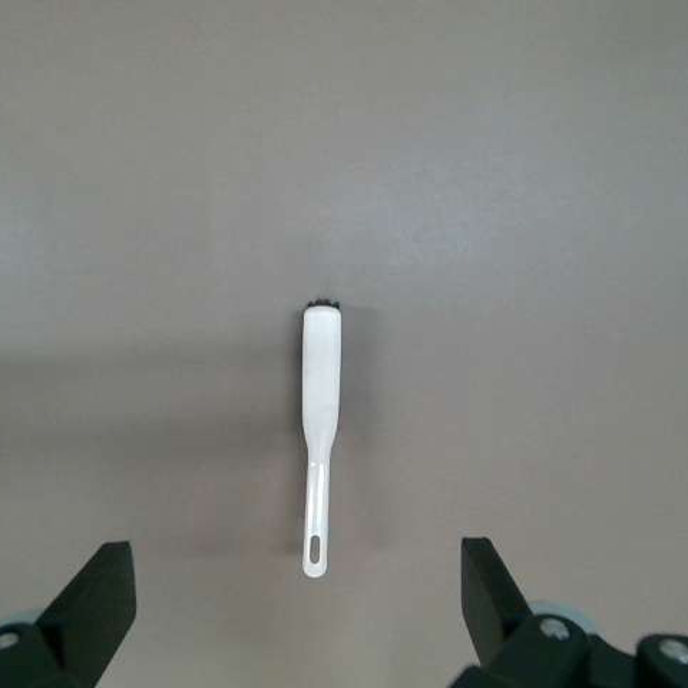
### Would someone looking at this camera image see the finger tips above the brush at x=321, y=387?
No.

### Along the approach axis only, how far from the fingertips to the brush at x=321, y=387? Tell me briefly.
0.405 m along the approach axis.

